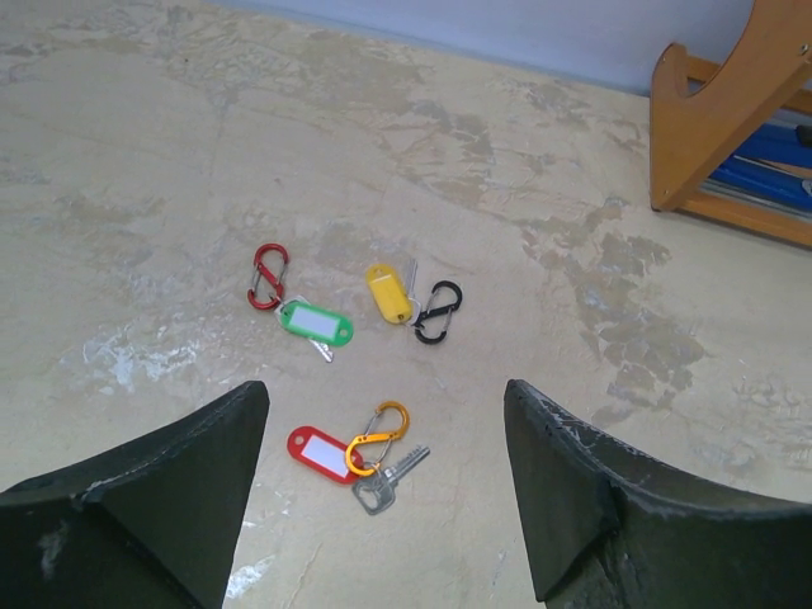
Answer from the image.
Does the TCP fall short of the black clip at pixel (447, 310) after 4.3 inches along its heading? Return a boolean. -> true
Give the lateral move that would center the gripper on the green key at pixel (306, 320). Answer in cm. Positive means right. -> -6.2
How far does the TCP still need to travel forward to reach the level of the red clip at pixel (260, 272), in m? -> 0.167
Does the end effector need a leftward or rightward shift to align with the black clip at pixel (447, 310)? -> right
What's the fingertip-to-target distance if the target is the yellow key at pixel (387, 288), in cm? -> 20.4
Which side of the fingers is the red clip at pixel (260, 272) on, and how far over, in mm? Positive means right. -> -95
